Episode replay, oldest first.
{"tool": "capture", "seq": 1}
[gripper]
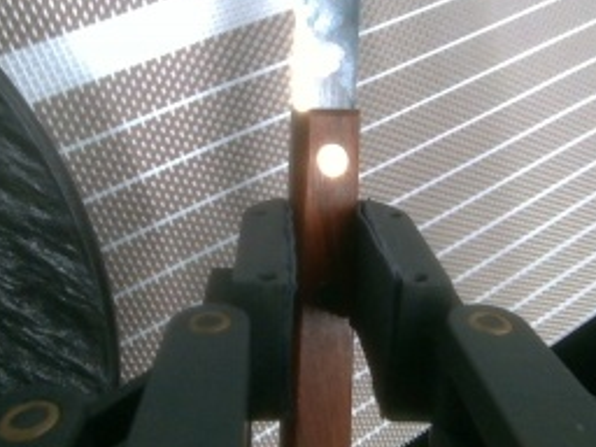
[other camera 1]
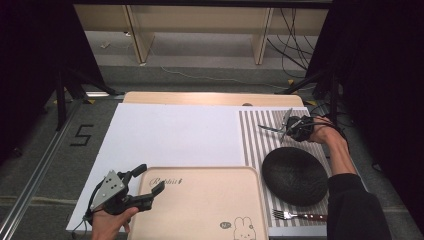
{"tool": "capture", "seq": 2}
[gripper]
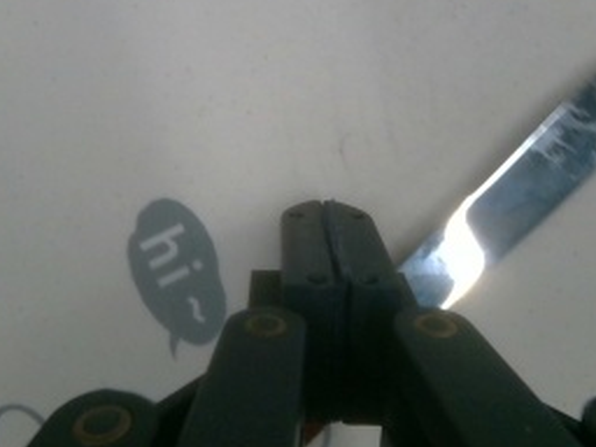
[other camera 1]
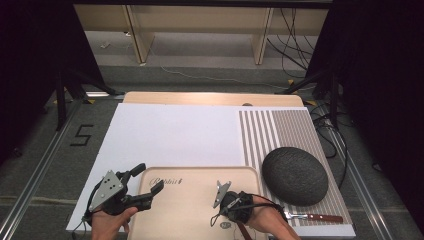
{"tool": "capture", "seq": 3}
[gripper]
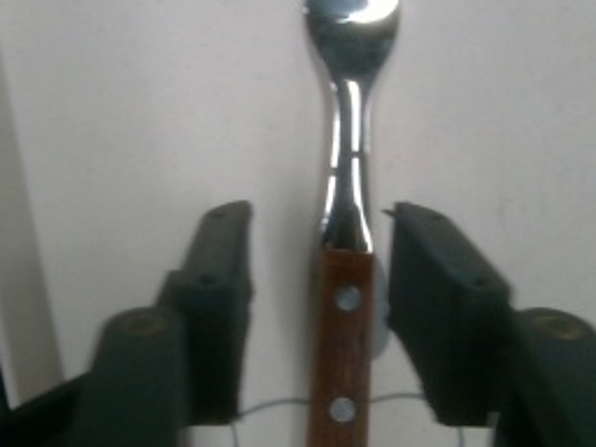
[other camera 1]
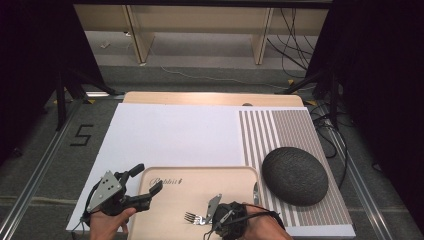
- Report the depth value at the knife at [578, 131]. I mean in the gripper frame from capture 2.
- Roughly 11.4 centimeters.
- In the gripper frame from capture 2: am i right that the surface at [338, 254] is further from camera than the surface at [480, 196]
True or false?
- false
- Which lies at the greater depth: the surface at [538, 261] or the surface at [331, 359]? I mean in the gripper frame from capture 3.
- The surface at [538, 261], by depth.
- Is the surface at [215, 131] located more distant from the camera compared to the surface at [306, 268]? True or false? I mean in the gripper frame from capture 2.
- true
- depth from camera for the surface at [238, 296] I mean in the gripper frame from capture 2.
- About 11.1 centimeters.
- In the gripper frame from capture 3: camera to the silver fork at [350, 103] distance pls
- Estimated at 12.5 centimeters.
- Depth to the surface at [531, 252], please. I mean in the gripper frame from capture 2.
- 11.5 centimeters from the camera.
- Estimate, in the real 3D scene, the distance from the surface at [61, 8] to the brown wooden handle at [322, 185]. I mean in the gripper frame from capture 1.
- ~6.9 centimeters
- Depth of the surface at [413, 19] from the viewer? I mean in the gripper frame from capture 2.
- It's roughly 10.8 centimeters from the lens.
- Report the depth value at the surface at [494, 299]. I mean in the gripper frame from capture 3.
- It's about 7.0 centimeters away.
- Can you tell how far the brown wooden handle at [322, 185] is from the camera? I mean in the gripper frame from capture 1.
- It's about 8.7 centimeters away.
